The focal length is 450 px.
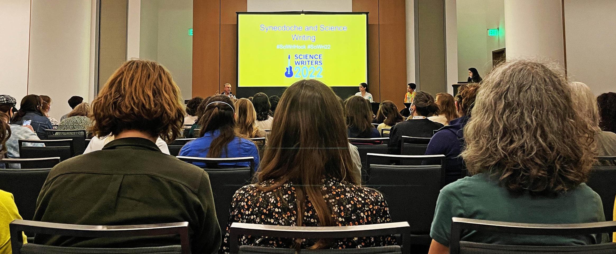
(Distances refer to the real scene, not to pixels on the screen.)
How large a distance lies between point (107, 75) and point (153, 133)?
25.1 ft

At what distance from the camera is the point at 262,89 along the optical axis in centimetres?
953

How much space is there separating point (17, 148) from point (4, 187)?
1.48 meters

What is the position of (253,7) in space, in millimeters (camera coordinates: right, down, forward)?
(-1207, -2658, 10047)

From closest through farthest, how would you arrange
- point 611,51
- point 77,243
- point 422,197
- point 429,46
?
point 77,243 → point 422,197 → point 611,51 → point 429,46

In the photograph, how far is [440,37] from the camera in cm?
894

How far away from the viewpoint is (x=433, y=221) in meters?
1.08

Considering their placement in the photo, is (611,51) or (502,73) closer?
(502,73)

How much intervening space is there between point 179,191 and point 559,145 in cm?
91

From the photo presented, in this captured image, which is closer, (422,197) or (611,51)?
(422,197)

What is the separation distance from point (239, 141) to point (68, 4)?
6.42 metres

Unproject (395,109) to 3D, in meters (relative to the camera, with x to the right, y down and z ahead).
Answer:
(0.89, -0.18, 4.58)

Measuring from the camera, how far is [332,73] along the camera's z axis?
953 centimetres

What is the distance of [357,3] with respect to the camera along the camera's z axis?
10.1m

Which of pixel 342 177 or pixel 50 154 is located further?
pixel 50 154

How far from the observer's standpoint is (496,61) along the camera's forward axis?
4.66 feet

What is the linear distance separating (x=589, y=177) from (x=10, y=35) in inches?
381

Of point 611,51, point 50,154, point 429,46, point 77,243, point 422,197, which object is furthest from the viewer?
point 429,46

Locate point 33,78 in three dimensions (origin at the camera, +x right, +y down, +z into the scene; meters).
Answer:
(-4.36, -0.78, 7.16)

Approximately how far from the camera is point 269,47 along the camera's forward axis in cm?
948

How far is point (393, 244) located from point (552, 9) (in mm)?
5426

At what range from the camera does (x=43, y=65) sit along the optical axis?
718cm

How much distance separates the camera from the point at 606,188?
2.04 meters
